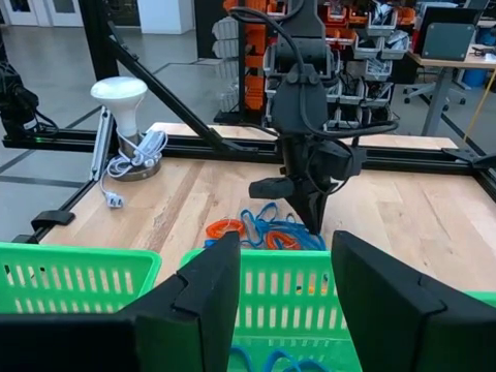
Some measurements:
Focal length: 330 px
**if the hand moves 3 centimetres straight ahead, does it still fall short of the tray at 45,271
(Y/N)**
Y.

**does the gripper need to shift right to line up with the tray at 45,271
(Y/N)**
N.

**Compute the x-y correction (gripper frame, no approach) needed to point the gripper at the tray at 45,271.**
Left: 12.7 centimetres, then down: 5.4 centimetres.

